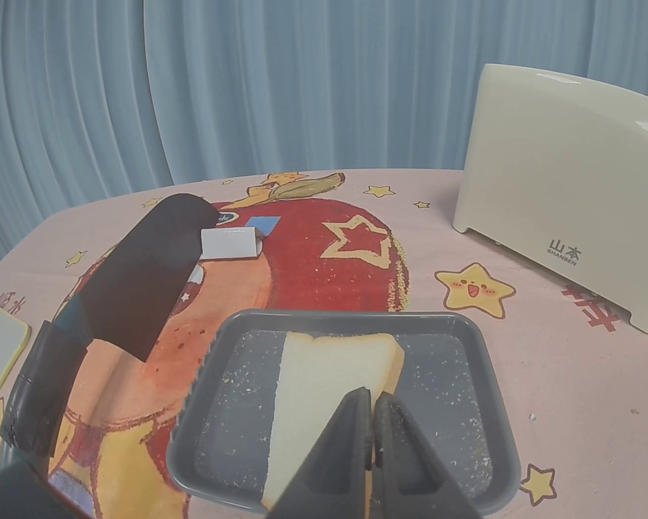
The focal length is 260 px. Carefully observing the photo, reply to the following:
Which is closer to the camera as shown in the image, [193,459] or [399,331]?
[193,459]

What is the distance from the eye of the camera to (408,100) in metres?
0.742

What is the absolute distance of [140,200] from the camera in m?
0.440

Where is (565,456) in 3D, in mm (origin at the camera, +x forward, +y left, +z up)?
(69, -111, -98)

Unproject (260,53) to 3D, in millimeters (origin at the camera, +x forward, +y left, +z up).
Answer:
(697, 230, 656)

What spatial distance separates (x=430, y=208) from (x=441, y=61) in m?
0.715

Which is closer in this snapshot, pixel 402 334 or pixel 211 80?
pixel 402 334

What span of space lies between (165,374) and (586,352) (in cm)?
27.3

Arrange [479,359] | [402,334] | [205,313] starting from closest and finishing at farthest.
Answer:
[479,359], [402,334], [205,313]

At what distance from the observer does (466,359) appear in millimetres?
121

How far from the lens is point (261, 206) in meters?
0.332

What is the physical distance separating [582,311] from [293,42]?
0.957m

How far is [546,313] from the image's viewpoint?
5.47 inches

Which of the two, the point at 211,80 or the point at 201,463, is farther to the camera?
the point at 211,80

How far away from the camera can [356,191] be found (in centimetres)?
34.0

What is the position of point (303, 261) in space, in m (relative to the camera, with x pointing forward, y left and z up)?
(0.224, 0.018, -0.002)

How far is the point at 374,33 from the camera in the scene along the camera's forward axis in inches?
24.63

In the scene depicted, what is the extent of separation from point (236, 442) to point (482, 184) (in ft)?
0.824

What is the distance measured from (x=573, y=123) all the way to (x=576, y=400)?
17.8 centimetres

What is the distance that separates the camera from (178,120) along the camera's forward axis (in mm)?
842

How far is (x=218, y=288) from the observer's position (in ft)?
0.681

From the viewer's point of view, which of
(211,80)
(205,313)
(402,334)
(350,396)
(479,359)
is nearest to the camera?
(350,396)

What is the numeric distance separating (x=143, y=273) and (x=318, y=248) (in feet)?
0.468
